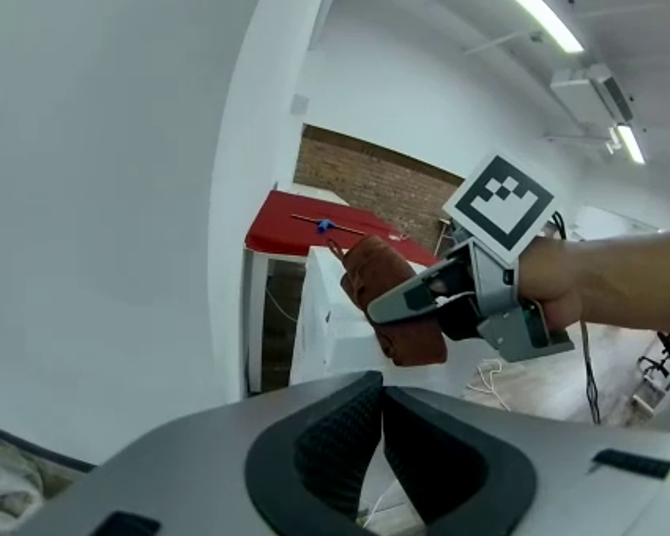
Q1. How far does pixel column 292, row 161 lie from the point of view of this shot?
[1] 14.4 ft
[2] 26.2 ft
[3] 7.9 ft
A1. 3

Q2. How far does pixel column 388, row 85 lie from the point of view of this shot?
[1] 12.4 ft
[2] 7.2 ft
A2. 2

Q3. How far does pixel column 527, row 253 lie from the point of view of this shot?
[1] 0.3 ft
[2] 1.0 ft
[3] 0.7 ft
[4] 0.5 ft
A3. 4

Q4. How far does pixel column 273, row 271 lie from the point of view of this shot?
[1] 12.5 ft
[2] 22.8 ft
[3] 3.8 ft
[4] 6.9 ft
A4. 4

Q5. How far does pixel column 336, row 115 lie from the point of view of this shot?
[1] 16.2 ft
[2] 7.5 ft
[3] 3.5 ft
[4] 1.6 ft
A5. 2

Q6. How far does pixel column 539, row 96 lie from the point of view of this shot?
[1] 7.2 ft
[2] 5.0 ft
[3] 10.3 ft
[4] 14.7 ft
A6. 1

Q7. Distance from pixel column 539, row 96 to pixel column 175, row 379?
[1] 29.5 ft
[2] 7.5 ft
[3] 14.9 ft
A7. 3

Q8. Pixel column 175, row 379 — depth?
[1] 2.6 ft
[2] 1.3 ft
[3] 0.3 ft
[4] 0.6 ft
A8. 2

